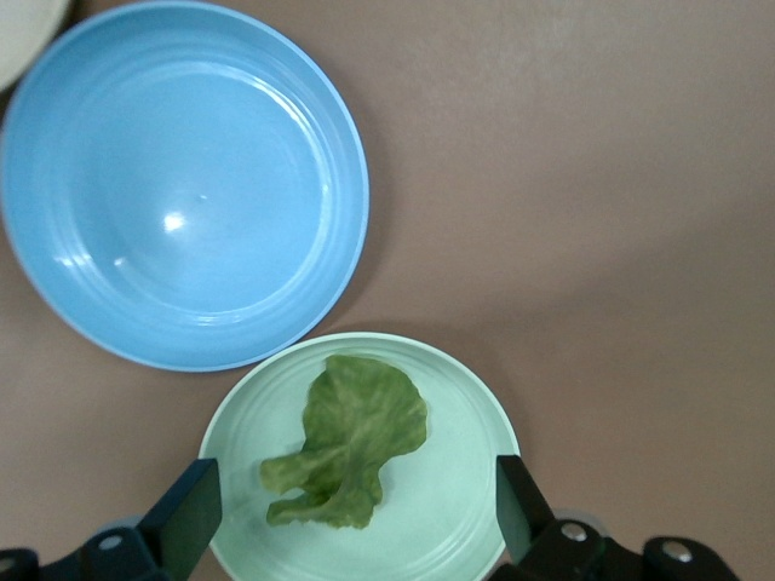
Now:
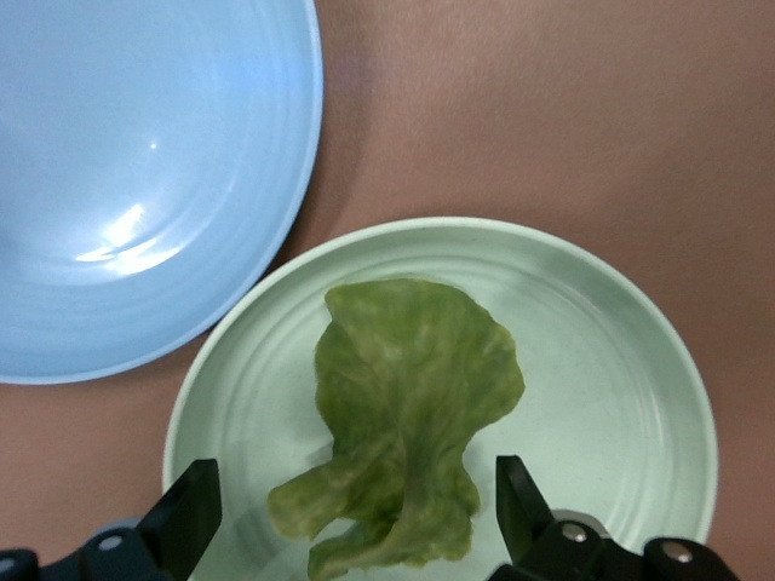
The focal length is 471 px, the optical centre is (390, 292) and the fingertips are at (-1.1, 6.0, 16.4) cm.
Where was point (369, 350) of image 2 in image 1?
[344, 397]
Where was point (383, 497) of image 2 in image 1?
[327, 482]
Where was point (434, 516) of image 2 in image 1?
[354, 498]
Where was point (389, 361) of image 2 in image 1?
[353, 406]
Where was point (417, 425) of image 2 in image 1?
[359, 446]
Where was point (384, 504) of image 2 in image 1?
[326, 486]
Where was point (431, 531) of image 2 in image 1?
[350, 507]
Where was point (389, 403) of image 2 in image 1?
[347, 430]
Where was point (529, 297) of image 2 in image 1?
[442, 387]
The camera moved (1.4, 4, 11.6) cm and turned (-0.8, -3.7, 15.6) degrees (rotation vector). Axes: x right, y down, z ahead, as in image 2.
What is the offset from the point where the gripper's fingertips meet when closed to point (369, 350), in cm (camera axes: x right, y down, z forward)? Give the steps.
Match in image 1: (344, 397)
Lens distortion: small
Corrected for the turn = (344, 397) rotated by (0.8, 3.7, -15.6) degrees = (403, 394)
Parallax in y = 394 - 350 = 44 px
Pixels from centre = 394 - 292 = 102 px
Depth = (focal length × move down - pixels from centre × move ahead) / parallax = (471 × 4 - 102 × 11.6) / 44 = (1884 - 1183.2) / 44 = 700.8 / 44 = 15.9 cm
Right of the camera = (x - centre x) × depth / focal length = (369 - 390) × 15.9 / 471 = -0.7 cm
Down from the camera = (y - centre y) × depth / focal length = (350 - 292) × 15.9 / 471 = 2.0 cm
From the fingertips = (right, down, depth) - fingertips = (-0.7, 2.0, 15.9) - (-1.1, 6.0, 16.4) = (0.4, -4.0, -0.5) cm
Between the fingers? no
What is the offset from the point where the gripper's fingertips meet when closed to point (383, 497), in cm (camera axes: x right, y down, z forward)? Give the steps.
Match in image 1: (327, 482)
Lens distortion: small
Corrected for the turn = (327, 482) rotated by (0.8, 3.7, -15.6) degrees = (410, 480)
Parallax in x = 410 - 383 = 27 px
Pixels from centre = 410 - 390 = 20 px
Depth = (focal length × move right - pixels from centre × move ahead) / parallax = (471 × 1.4 - 20 × 11.6) / 27 = (659.4 - 232) / 27 = 427.4 / 27 = 15.8 cm
Right of the camera = (x - centre x) × depth / focal length = (383 - 390) × 15.8 / 471 = -0.2 cm
Down from the camera = (y - centre y) × depth / focal length = (497 - 292) × 15.8 / 471 = 6.9 cm
From the fingertips = (right, down, depth) - fingertips = (-0.2, 6.9, 15.8) - (-1.1, 6.0, 16.4) = (0.9, 0.9, -0.6) cm
Between the fingers? yes
